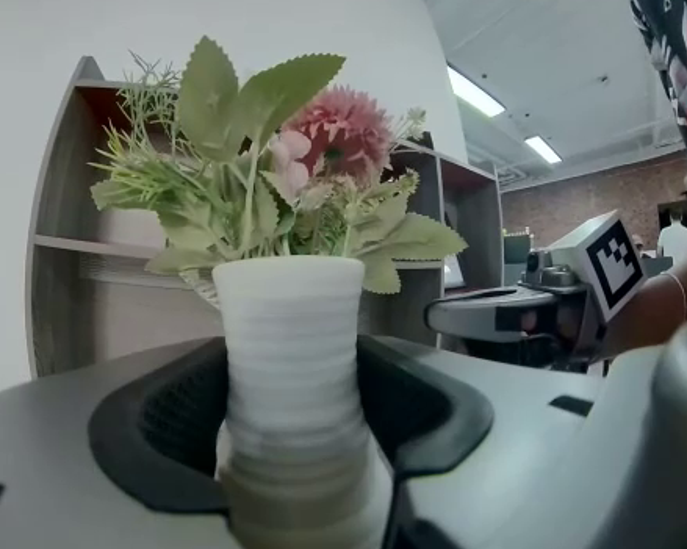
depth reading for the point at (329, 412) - 3.2 inches
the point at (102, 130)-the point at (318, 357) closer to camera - The point at (318, 357)
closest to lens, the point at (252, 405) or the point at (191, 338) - The point at (252, 405)
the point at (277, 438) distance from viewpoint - 3.0 inches
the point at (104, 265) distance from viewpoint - 10.3 inches
